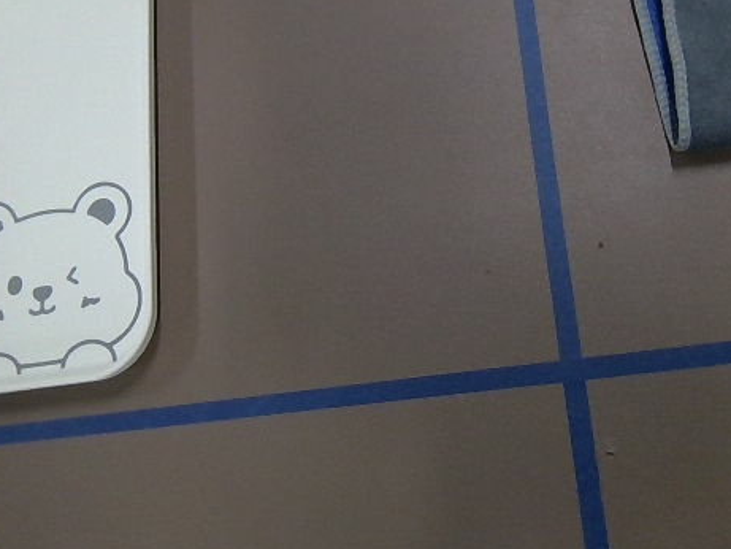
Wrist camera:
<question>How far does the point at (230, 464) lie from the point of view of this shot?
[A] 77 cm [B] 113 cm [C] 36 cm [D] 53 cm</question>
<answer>C</answer>
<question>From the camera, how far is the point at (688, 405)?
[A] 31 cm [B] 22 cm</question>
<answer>A</answer>
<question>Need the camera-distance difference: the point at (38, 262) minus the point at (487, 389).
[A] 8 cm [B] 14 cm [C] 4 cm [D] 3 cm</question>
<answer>A</answer>
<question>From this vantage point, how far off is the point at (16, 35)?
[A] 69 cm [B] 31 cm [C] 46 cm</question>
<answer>C</answer>
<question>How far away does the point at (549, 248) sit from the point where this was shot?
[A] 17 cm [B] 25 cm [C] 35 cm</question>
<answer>C</answer>
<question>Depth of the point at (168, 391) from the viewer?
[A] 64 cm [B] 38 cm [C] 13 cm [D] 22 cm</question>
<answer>B</answer>
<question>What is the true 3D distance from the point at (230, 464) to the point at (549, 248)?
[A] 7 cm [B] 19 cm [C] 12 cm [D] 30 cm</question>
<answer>B</answer>
